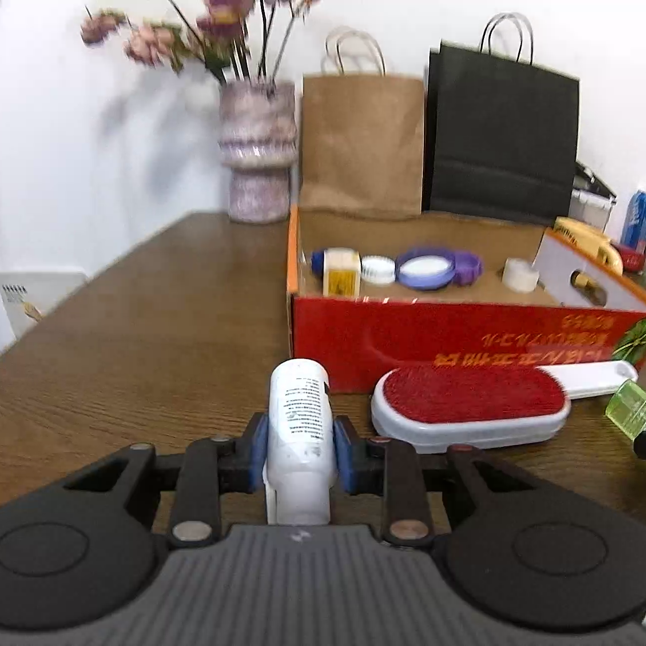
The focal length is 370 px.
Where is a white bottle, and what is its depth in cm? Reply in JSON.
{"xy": [299, 423], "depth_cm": 13.1}
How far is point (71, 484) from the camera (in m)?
0.071
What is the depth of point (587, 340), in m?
0.214
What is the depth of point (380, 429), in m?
0.194
